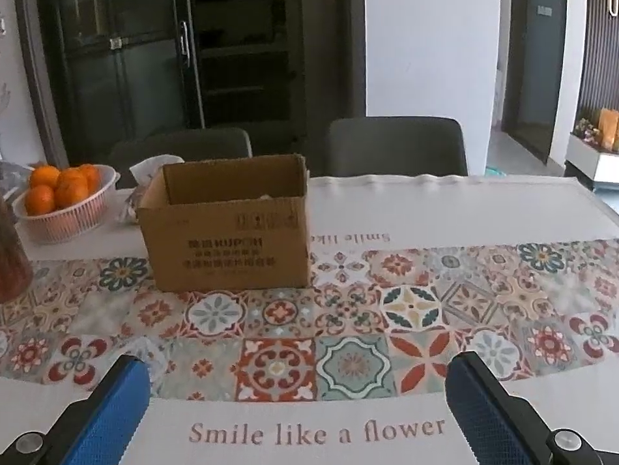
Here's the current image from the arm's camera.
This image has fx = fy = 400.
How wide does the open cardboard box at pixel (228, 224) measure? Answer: 23.1 cm
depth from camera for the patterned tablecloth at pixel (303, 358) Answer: 48.3 cm
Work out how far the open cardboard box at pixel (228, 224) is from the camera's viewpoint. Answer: 53.1 cm
